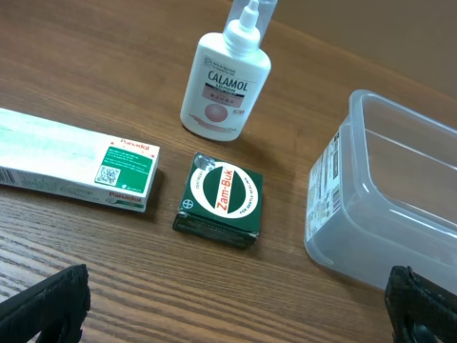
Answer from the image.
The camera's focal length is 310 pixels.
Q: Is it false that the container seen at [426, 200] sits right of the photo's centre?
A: no
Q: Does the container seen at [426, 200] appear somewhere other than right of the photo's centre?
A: no
